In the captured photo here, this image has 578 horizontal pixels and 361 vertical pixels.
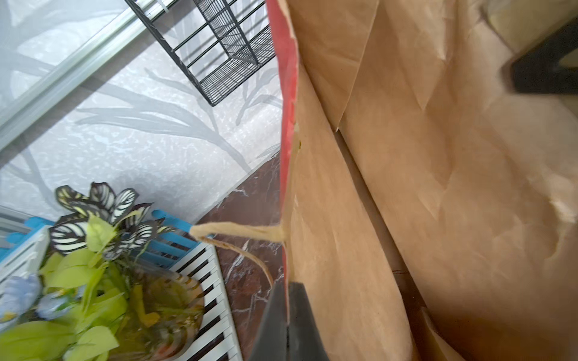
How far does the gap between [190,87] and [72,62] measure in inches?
6.89

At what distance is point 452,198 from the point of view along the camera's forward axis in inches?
5.74

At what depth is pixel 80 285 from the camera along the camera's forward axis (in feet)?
0.812

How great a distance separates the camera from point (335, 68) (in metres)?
0.143

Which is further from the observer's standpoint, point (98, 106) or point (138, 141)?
point (138, 141)

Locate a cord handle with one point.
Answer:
(237,232)

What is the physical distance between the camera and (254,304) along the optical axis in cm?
40.7

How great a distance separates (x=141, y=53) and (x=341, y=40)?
407 millimetres

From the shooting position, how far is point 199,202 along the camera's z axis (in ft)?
1.983

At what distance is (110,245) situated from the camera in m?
0.251

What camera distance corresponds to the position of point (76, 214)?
278 millimetres

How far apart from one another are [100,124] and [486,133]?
0.558 m

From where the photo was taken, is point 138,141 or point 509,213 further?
point 138,141

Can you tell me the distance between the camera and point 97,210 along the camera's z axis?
289 millimetres

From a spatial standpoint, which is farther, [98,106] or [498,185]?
[98,106]

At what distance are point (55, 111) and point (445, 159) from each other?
1.851 feet

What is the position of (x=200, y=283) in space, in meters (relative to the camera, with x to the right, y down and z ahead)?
(-0.200, 0.223, 0.464)

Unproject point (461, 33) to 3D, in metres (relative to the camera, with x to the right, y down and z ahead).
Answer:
(0.093, -0.073, 0.109)
